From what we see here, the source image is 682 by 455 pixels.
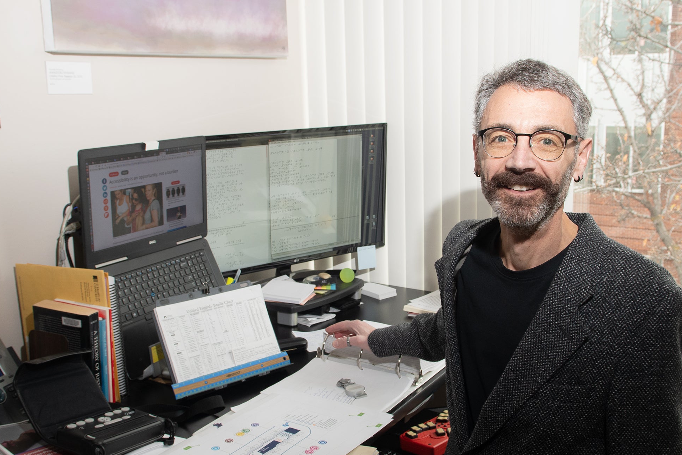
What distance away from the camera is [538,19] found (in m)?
2.10

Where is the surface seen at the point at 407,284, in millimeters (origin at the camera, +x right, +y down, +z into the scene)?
(256, 220, 2472)

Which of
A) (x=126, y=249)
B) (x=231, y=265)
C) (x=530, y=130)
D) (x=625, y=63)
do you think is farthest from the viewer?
(x=625, y=63)

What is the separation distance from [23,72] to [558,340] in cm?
142

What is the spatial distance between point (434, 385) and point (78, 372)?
0.78 meters

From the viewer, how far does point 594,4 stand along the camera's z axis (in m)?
2.42

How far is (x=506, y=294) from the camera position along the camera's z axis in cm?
115

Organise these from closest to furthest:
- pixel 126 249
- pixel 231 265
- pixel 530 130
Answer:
pixel 530 130 < pixel 126 249 < pixel 231 265

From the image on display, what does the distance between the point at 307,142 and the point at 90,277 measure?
3.01 feet

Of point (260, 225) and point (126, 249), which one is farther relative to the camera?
point (260, 225)

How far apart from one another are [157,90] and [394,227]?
1.00 metres

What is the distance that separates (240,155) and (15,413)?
37.5 inches

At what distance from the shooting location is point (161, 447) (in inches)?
47.7

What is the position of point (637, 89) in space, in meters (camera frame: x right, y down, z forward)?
(1.11, -0.52, 2.41)

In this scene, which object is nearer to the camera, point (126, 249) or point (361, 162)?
point (126, 249)

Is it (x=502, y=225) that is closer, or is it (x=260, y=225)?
(x=502, y=225)

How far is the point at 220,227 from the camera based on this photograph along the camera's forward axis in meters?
1.96

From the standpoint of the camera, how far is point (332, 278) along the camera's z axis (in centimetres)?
217

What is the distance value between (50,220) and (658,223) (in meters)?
2.15

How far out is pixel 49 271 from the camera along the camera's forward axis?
1514 millimetres

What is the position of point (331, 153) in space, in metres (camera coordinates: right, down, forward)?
(-0.03, -0.25, 2.19)

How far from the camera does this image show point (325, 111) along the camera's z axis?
256 cm

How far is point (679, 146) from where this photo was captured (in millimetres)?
2368
